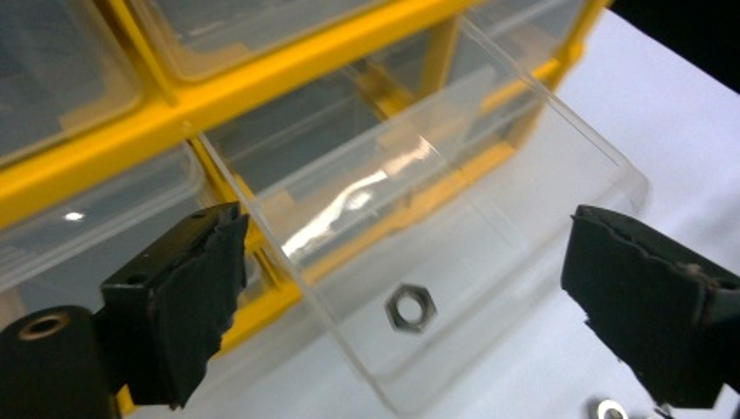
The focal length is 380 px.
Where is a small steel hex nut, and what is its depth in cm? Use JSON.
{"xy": [414, 292], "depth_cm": 17.7}
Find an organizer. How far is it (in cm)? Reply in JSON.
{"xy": [68, 79], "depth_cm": 9.6}
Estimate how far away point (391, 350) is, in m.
0.286
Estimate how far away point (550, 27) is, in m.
0.229
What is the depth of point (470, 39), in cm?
16.4
